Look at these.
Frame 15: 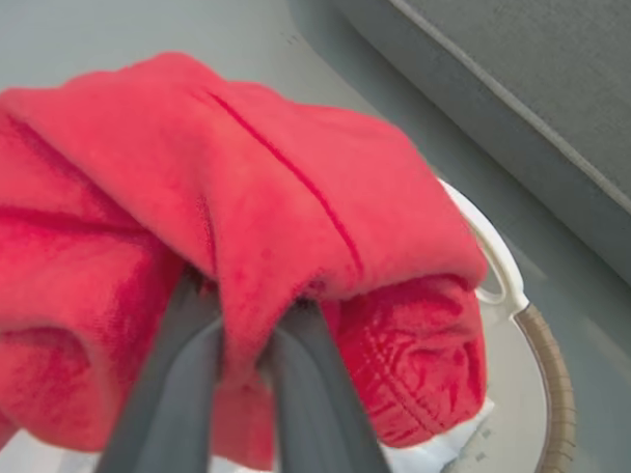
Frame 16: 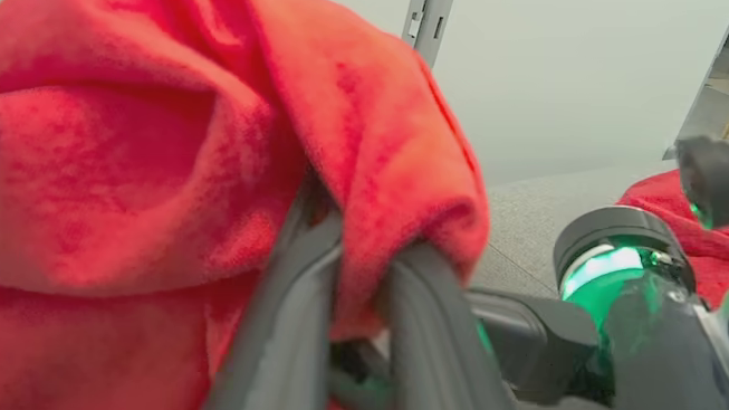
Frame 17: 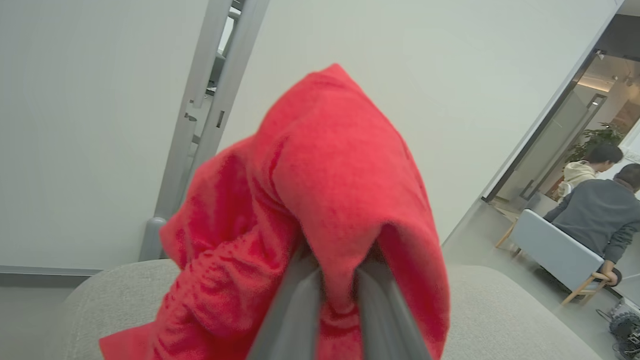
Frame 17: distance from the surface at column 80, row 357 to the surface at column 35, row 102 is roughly 41 cm
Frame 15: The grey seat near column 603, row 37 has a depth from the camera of 33 cm.
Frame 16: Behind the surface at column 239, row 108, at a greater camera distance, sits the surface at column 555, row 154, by 109 cm.
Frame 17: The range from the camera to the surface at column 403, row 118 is 77 cm.
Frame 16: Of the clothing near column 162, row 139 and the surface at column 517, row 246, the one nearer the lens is the clothing near column 162, row 139.
